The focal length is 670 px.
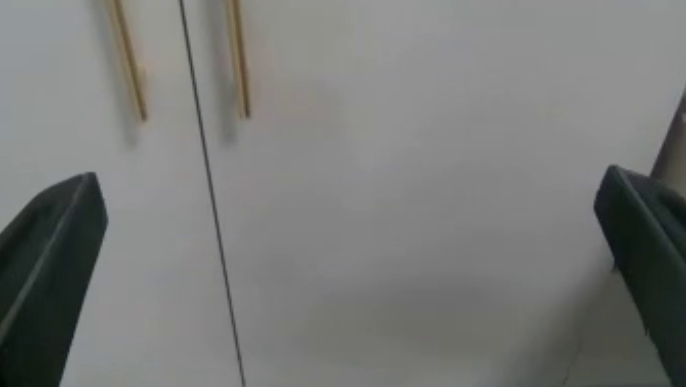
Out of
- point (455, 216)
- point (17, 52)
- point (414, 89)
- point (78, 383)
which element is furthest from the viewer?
point (78, 383)

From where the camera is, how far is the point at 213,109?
1.772ft

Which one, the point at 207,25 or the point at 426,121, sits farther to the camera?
the point at 426,121

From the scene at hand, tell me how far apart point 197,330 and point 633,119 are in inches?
18.99

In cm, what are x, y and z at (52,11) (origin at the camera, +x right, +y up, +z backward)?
(-20.4, 12.8, -46.6)

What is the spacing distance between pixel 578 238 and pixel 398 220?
190 mm

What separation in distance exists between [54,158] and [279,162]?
0.620 feet

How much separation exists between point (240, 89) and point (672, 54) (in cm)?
34.3

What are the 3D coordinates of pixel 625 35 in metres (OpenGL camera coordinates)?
(0.217, 0.121, -0.537)

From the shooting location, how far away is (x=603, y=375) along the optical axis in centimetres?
86.9

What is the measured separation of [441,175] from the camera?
0.612 meters

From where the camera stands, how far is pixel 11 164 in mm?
550

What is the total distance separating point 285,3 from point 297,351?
43.2cm

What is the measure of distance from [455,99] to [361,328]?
12.28 inches

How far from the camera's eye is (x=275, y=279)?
2.256 feet

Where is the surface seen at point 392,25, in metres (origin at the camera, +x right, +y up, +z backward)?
(0.035, 0.124, -0.507)

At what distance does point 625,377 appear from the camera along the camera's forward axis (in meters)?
0.876

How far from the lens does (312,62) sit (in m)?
0.520

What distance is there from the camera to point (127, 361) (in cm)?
75.5

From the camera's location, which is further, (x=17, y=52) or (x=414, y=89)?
(x=414, y=89)

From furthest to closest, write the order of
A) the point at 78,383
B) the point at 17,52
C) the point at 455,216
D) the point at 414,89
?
1. the point at 78,383
2. the point at 455,216
3. the point at 414,89
4. the point at 17,52

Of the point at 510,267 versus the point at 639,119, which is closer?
the point at 639,119

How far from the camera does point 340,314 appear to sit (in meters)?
0.737
